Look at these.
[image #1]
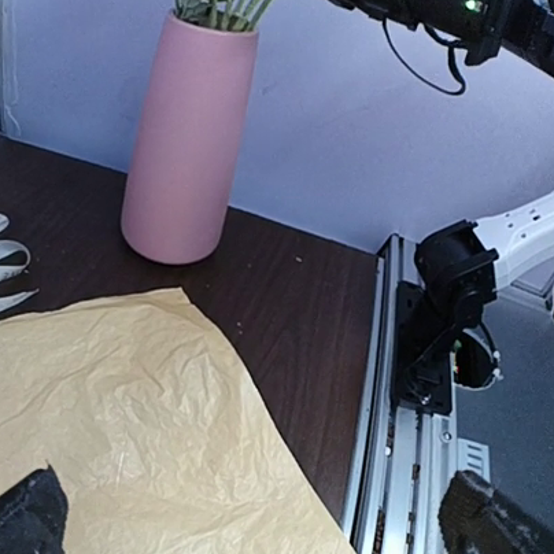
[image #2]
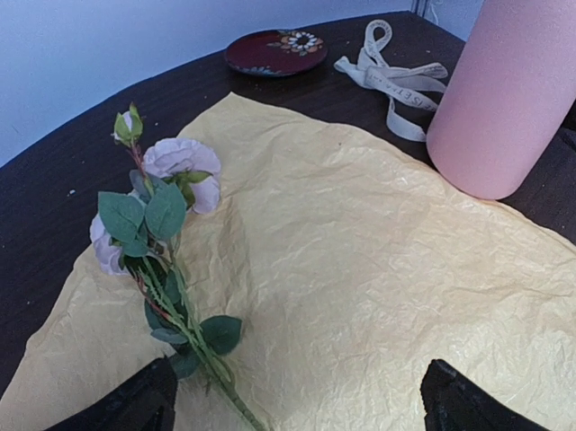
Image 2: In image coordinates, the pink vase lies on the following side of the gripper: right.
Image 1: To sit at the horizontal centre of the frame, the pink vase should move right.
